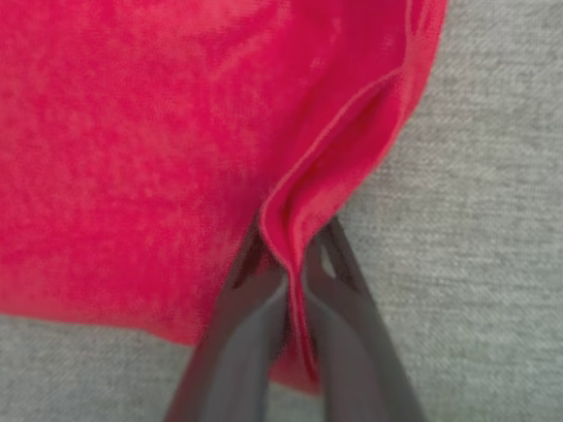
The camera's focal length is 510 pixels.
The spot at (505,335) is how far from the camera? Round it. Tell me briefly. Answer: The spot at (505,335) sits about 4 inches away.
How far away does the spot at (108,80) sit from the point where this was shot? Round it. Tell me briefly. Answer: 4 inches or so.
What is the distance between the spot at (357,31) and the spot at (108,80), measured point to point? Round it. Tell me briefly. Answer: I get 2 inches.
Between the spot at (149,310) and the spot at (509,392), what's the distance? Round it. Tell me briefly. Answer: ~3 inches
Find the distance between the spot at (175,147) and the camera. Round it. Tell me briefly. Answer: The camera is 4 inches from the spot at (175,147).
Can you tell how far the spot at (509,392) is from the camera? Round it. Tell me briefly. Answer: The spot at (509,392) sits about 4 inches away.
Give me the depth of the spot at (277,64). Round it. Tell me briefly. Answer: I'd estimate 3 inches.
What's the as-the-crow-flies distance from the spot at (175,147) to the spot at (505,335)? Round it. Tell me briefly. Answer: Straight line: 3 inches.
